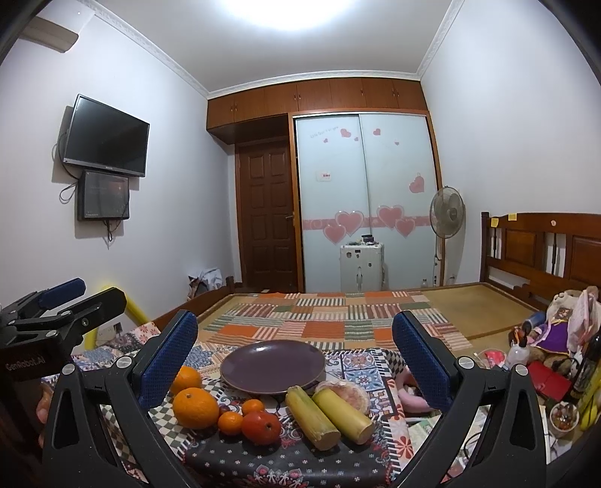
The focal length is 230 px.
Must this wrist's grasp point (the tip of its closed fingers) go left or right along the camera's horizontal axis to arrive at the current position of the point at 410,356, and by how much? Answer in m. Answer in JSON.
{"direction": "right", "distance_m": 0.051}

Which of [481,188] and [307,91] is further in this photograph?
[307,91]

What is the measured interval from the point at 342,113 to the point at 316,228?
1283mm

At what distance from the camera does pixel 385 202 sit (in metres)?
2.165

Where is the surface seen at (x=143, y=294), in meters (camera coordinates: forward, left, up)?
(1.454, 1.123, -0.341)

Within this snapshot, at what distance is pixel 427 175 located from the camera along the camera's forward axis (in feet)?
6.693

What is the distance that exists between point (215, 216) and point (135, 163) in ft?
4.727

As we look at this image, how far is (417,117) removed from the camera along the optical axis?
1978 mm

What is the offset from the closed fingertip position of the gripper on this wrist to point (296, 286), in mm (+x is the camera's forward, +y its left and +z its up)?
(2851, -31, -445)

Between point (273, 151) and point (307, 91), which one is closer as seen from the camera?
point (307, 91)

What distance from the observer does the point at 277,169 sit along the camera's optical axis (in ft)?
9.604

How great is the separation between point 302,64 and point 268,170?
4.839 ft

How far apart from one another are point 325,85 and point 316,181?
3.786 feet

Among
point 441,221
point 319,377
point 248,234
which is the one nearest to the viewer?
point 319,377

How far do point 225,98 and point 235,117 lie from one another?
0.347m

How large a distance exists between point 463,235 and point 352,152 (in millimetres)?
1362

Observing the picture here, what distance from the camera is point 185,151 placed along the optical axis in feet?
6.645

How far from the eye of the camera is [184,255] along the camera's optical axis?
2.054 meters

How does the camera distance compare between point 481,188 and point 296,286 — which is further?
point 296,286

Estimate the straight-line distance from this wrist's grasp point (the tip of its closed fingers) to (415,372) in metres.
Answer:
0.073

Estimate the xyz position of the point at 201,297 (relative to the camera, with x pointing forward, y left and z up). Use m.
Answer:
(1.244, 0.526, -0.277)

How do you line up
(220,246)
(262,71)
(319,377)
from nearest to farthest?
1. (319,377)
2. (262,71)
3. (220,246)

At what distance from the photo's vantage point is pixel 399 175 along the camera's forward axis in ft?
6.904

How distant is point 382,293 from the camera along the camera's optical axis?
55.85 inches

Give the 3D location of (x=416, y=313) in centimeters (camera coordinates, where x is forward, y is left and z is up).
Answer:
(103.3, -62.3, -32.5)

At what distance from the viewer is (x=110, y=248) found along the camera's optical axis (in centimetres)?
117.4

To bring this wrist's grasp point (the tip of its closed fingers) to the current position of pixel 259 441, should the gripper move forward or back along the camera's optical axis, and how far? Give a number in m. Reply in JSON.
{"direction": "forward", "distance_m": 0.074}
